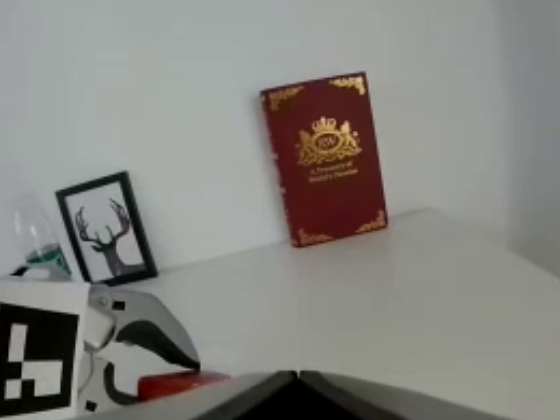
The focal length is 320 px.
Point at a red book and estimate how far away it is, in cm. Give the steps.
Position in the image: (324, 138)
Endpoints: (279, 169), (378, 149)
Apparent size = √((378 − 279)² + (169 − 149)²) = 101 px
Real size ≈ 17.2 cm
Depth = focal length × real size ÷ apparent size = 320 × 17.2 ÷ 101 = 54.5 cm
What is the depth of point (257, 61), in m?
0.525
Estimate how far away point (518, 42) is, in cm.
56.5
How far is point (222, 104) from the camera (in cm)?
53.7
